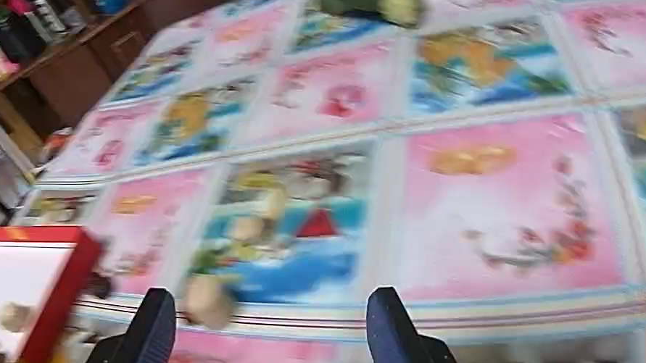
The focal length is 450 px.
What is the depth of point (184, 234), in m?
0.330
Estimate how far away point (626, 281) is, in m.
0.155
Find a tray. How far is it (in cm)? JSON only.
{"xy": [23, 237], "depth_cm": 40.5}
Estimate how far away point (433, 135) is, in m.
0.283
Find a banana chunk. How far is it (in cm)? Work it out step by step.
Location: (210, 292)
Endpoints: (183, 296), (235, 306)
Span in pixels = sqrt((235 - 183)^2 + (306 - 296)^2) = 53 px
Actual span: about 3.0 cm
Distance from the camera = focal length * actual span / span in pixels = 450 * 3.0 / 53 = 25.5 cm
